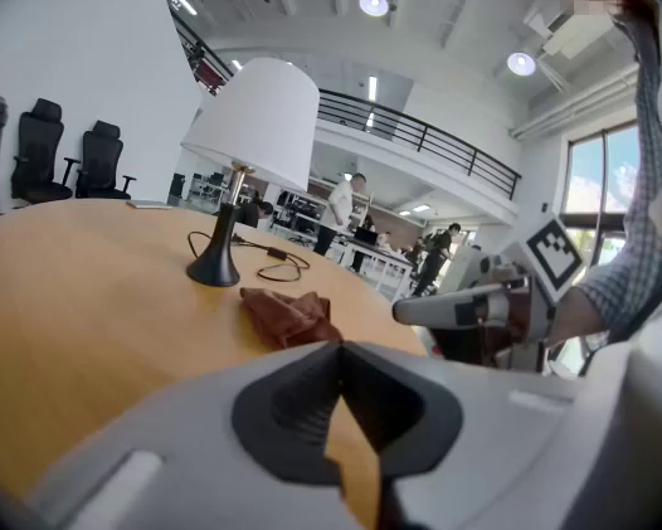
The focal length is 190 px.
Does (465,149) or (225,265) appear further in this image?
(465,149)

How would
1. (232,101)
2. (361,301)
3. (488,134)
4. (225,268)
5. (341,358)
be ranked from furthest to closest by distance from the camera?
(488,134) → (361,301) → (225,268) → (232,101) → (341,358)

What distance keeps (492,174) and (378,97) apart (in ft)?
10.48

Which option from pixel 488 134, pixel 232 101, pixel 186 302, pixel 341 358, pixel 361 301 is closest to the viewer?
pixel 341 358

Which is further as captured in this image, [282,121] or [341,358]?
[282,121]

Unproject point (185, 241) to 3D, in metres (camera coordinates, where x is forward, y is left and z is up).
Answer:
(0.381, 0.344, 0.051)

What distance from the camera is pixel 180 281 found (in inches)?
9.81

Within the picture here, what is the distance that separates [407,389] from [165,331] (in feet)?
0.75

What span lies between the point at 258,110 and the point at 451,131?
4804mm

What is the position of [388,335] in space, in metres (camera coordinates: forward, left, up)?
(0.353, -0.111, -0.139)

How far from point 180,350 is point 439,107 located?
5219 millimetres

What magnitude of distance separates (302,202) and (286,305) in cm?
433.7

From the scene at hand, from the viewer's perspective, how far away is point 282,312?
0.22 m

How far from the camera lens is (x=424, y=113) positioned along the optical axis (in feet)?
10.31

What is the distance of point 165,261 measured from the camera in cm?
27.3

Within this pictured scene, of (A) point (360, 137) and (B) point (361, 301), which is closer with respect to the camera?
(B) point (361, 301)

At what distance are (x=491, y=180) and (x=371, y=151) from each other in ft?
8.83

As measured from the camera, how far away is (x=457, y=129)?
305.9 centimetres

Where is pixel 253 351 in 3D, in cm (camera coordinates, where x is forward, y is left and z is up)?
(19.9, 8.7, -10.0)

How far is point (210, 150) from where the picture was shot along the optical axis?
0.17 meters

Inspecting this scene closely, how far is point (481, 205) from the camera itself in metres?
3.08

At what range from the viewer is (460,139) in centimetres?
304.6

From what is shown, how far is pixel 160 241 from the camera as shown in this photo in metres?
0.33
